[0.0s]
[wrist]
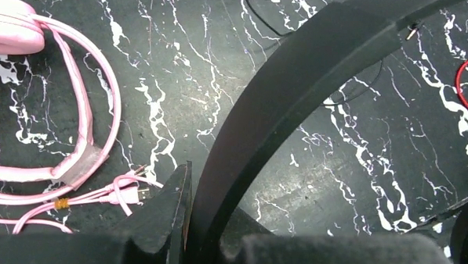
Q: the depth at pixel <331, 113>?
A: 407 millimetres, roughly.
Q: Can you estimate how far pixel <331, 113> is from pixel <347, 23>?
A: Estimated: 351 millimetres.
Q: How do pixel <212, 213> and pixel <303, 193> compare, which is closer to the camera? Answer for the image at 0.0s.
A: The nearer one is pixel <212, 213>.
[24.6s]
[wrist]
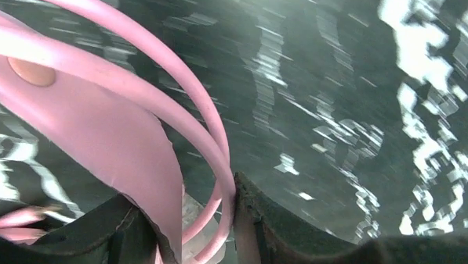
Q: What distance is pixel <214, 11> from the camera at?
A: It's 129 millimetres away.
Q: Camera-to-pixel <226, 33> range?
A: 136 millimetres, roughly.
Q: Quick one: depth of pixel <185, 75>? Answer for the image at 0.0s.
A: The camera is 375 millimetres from pixel <185, 75>.
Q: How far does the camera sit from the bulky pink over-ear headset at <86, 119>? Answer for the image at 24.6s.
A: About 92 millimetres.
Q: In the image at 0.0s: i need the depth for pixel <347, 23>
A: Depth: 68 millimetres.
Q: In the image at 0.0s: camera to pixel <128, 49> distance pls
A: Roughly 364 millimetres.
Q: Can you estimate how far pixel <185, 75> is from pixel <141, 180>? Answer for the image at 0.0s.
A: Just about 126 millimetres.
